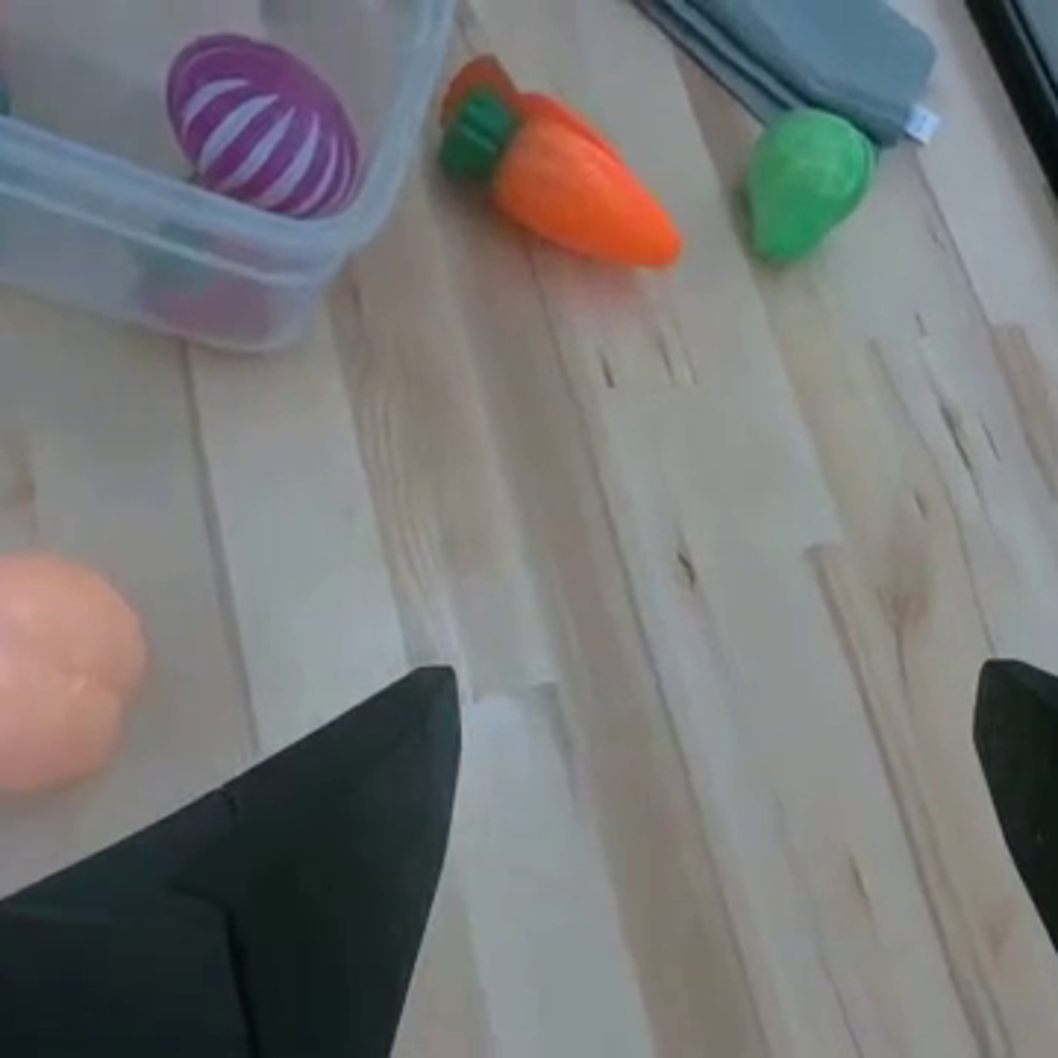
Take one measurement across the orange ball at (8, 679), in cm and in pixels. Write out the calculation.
Physical span ~ 5.2 cm
Edges: (8, 553), (8, 794)
Span in pixels = 794 - 553 = 241 px
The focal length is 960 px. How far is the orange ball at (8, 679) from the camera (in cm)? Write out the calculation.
Distance from the camera = focal length * physical span / span in pixels = 960 * 5.2 / 241 = 20.7 cm
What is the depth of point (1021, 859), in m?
0.10
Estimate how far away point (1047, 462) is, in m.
0.43
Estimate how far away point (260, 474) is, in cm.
27.8
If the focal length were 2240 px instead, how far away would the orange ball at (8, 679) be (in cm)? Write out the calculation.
Distance from the camera = focal length * physical span / span in pixels = 2240 * 5.2 / 241 = 48.3 cm
